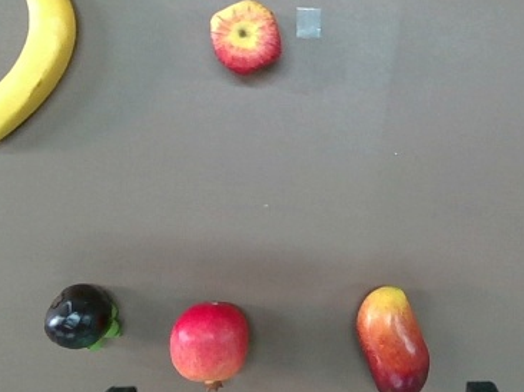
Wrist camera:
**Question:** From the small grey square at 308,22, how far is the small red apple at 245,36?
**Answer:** approx. 0.087 m

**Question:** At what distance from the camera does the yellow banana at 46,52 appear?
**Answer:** approx. 0.520 m

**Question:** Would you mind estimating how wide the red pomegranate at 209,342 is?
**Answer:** approx. 0.075 m

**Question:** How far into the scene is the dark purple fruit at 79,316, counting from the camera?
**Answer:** approx. 0.527 m

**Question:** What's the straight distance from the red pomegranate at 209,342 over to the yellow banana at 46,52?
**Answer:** approx. 0.315 m

